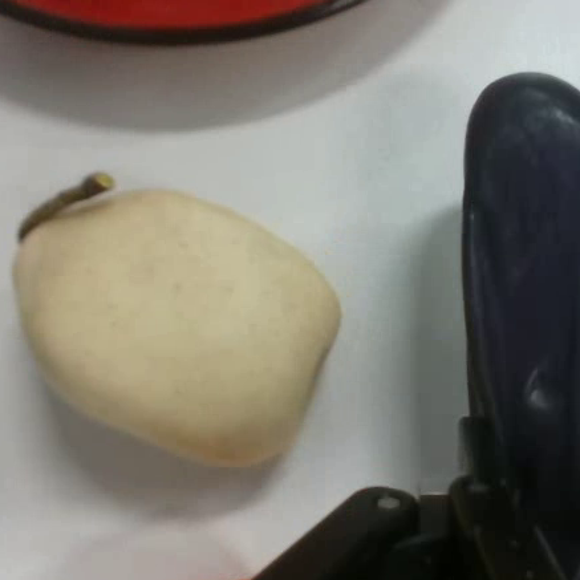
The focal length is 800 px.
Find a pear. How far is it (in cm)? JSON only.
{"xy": [171, 345], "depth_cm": 19.2}
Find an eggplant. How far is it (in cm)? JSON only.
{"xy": [532, 319], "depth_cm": 17.4}
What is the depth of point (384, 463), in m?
0.25
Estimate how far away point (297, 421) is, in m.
0.22
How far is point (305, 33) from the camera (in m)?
0.27
